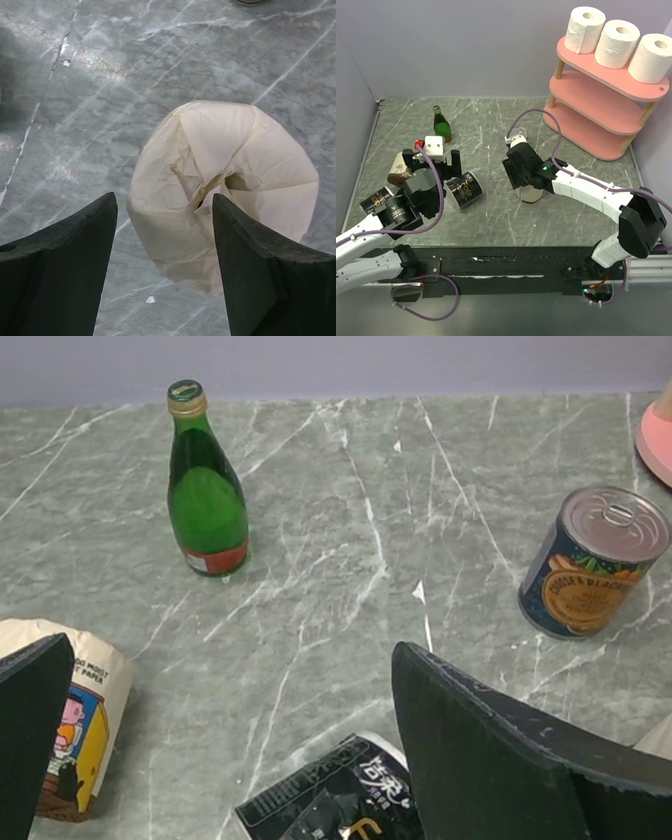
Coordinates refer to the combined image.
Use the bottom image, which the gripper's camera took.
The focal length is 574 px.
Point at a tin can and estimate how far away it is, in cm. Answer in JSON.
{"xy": [593, 564], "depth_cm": 40.2}
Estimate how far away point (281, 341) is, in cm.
63.8
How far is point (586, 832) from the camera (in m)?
0.062
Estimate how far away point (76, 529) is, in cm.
58.7
